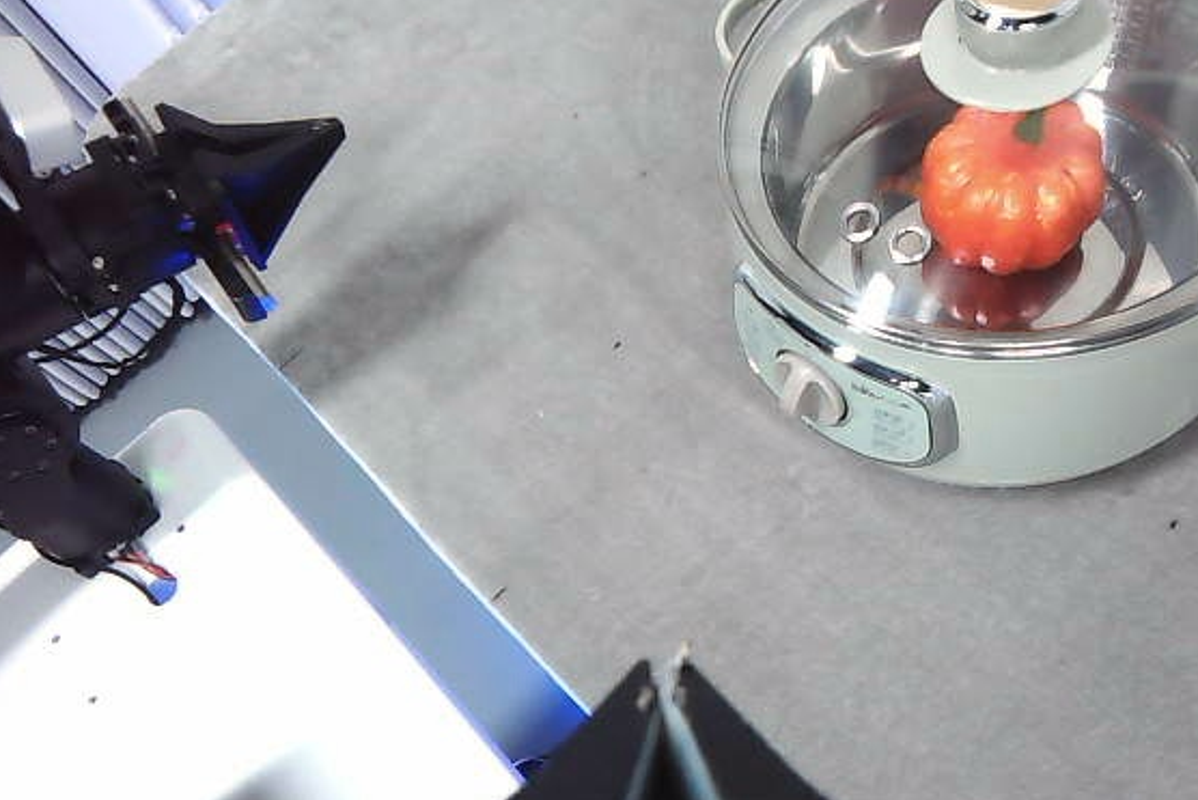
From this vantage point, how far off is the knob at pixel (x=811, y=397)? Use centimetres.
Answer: About 41.7 cm from the camera.
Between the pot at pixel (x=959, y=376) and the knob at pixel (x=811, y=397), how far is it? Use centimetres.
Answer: About 6.9 cm, straight-line.
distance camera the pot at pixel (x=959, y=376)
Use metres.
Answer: About 0.369 m.
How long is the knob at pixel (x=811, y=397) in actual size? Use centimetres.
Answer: Roughly 3.8 cm.
